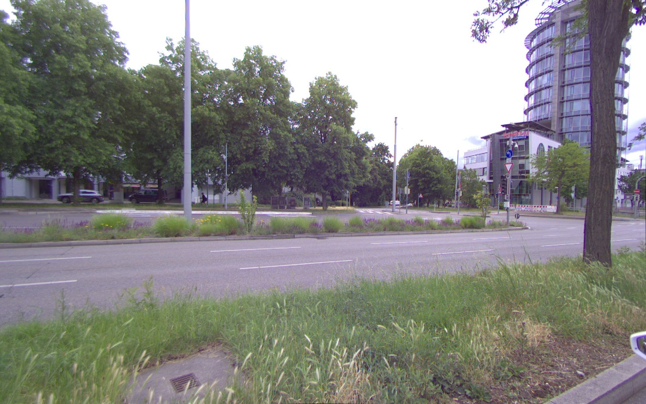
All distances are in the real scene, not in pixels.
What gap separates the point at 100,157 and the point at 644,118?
31.8 m

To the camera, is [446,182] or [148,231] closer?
[148,231]

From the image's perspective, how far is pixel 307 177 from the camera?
117 ft

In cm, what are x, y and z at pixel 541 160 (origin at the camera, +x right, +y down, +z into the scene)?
(3104, -602, 4760)

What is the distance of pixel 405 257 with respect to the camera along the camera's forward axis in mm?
9282

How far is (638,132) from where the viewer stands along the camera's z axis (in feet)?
43.0

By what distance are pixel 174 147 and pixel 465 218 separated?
23927 mm

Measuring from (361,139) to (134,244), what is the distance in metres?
27.8

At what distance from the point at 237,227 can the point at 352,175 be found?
76.9ft

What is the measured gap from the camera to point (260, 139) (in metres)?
31.0

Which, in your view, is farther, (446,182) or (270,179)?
(446,182)

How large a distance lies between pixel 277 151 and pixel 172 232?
20667mm

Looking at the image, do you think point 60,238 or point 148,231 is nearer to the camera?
point 60,238

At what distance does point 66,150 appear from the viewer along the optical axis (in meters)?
23.4

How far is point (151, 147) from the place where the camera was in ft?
111

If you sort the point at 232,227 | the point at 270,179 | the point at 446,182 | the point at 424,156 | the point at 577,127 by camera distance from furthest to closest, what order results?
the point at 577,127
the point at 424,156
the point at 446,182
the point at 270,179
the point at 232,227

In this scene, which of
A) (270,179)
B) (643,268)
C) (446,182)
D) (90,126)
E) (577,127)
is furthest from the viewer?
(577,127)

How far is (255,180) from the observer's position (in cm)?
3304

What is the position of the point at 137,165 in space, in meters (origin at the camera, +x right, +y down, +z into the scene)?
(-20.07, -3.99, 35.28)

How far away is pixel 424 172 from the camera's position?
62.3m

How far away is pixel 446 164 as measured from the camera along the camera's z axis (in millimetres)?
65508

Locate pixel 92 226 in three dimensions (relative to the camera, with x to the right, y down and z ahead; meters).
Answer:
(-8.56, 0.76, 12.15)

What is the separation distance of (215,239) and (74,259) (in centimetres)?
494
